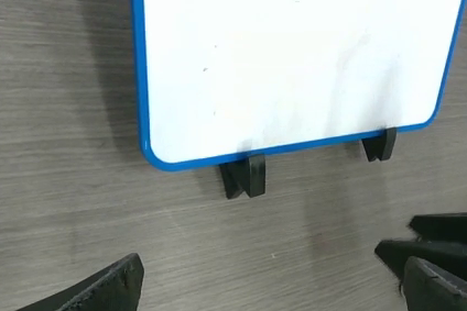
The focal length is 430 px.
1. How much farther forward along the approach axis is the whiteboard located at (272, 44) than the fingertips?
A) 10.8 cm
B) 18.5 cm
B
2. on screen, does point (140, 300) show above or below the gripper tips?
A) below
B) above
A
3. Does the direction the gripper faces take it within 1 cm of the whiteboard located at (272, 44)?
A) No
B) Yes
A
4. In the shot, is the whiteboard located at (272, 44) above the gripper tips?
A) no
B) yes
B
